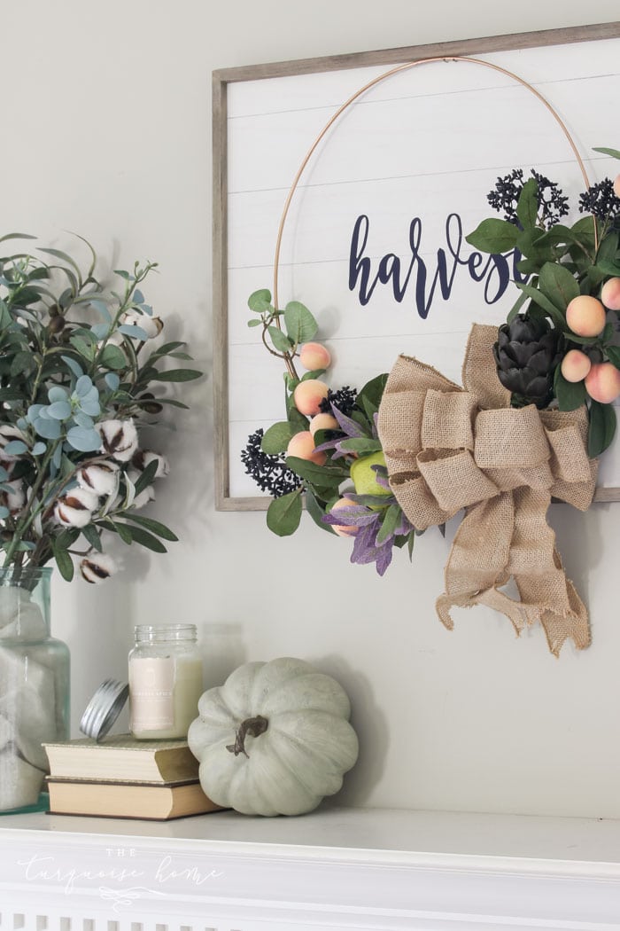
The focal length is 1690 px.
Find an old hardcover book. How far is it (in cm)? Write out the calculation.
Location: (128, 799)
Edge pixels: (50, 797), (220, 808)
Size in the image = √((220 − 50)² + (808 − 797)²) = 170 px
Actual size ≈ 18.4 cm
Distance from the camera = focal length × actual size / size in the image = 1690 × 18.4 / 170 = 182.9 cm
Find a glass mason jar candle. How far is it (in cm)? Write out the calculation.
Location: (164, 681)
Edge pixels: (158, 739), (170, 624)
Size in the image = √((170 − 158)² + (739 − 624)²) = 116 px
Actual size ≈ 12.9 cm
Distance from the camera = focal length × actual size / size in the image = 1690 × 12.9 / 116 = 187.9 cm
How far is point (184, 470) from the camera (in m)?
2.030
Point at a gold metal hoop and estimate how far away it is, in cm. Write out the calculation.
Location: (379, 80)
Edge pixels: (287, 194), (532, 89)
Size in the image = √((532 − 287)² + (194 − 89)²) = 267 px
Actual size ≈ 30.9 cm
Distance from the camera = focal length × actual size / size in the image = 1690 × 30.9 / 267 = 195.6 cm
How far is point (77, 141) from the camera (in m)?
2.114
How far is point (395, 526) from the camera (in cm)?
180.8
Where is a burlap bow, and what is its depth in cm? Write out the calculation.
Location: (490, 486)
Edge pixels: (417, 360), (560, 648)
Size in the image = √((560 − 417)² + (648 − 360)²) = 322 px
Actual size ≈ 33.8 cm
Distance from the camera = focal length × actual size / size in the image = 1690 × 33.8 / 322 = 177.4 cm
